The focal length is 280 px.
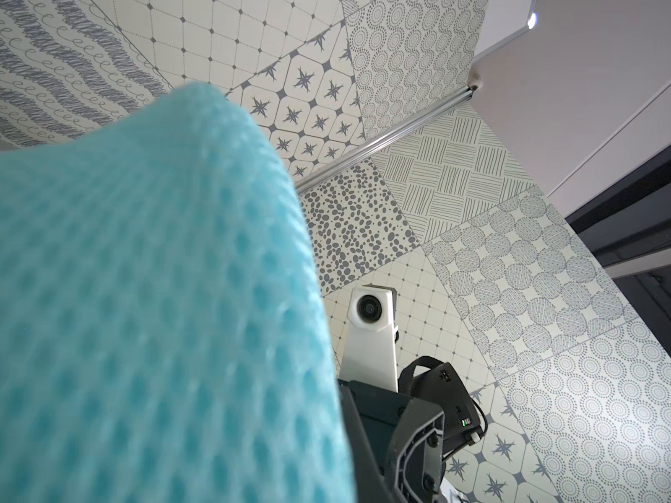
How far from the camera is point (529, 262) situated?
721mm

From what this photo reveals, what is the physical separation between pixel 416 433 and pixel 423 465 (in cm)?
3.3

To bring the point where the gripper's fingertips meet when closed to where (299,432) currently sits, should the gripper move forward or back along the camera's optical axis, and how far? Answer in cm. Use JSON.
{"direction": "back", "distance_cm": 4.6}

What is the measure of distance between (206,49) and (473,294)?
760 mm

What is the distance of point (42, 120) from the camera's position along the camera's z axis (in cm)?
44.9

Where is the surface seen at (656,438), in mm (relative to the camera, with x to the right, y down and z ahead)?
(649, 354, 606)

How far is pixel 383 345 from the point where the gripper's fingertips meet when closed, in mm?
145

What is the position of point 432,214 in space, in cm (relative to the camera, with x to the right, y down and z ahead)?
(27.1, -9.9, 80.7)

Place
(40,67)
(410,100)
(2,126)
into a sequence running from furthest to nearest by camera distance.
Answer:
(410,100)
(2,126)
(40,67)

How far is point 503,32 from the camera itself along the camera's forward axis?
86.0 cm

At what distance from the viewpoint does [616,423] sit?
0.62m

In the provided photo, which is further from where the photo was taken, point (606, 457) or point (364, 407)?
point (606, 457)

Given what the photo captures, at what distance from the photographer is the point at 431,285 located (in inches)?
30.15

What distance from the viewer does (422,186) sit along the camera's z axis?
2.738 ft

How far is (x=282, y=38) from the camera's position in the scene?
1.678 feet

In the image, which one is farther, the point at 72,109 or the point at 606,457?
the point at 606,457

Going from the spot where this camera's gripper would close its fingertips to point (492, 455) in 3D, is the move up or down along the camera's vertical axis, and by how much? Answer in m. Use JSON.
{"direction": "down", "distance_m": 0.384}

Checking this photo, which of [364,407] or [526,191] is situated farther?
[526,191]

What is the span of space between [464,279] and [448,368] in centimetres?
51.4

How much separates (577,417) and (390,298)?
696mm

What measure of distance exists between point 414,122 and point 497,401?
739mm

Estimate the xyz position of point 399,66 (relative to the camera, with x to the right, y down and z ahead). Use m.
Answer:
(0.157, -0.427, 0.693)

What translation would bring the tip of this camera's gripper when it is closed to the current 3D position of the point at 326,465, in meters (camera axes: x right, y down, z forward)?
(0.002, -0.013, -0.045)

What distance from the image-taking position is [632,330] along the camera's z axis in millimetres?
646

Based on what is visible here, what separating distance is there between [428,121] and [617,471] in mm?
889

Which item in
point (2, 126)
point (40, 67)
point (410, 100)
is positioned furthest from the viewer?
point (410, 100)

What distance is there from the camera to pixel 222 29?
1.498 ft
